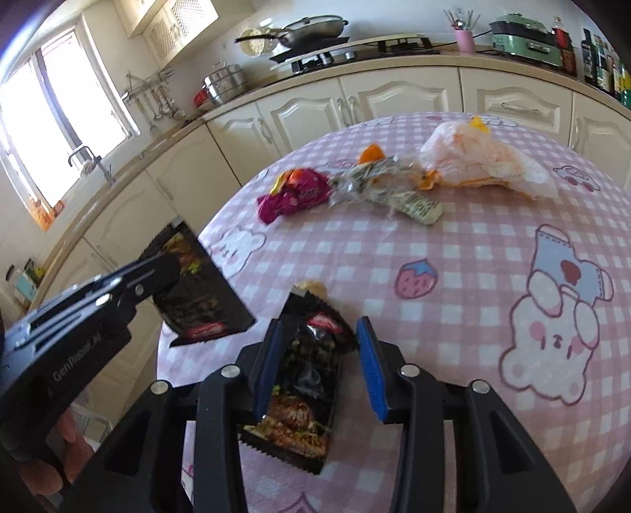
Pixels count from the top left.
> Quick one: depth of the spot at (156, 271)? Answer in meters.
0.113
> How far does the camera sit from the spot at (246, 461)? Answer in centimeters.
9.8
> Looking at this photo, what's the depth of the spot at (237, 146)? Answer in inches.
44.5
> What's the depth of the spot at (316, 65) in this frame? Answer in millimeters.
823
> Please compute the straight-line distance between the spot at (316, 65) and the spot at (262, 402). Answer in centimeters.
120.4
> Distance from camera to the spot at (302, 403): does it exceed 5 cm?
yes
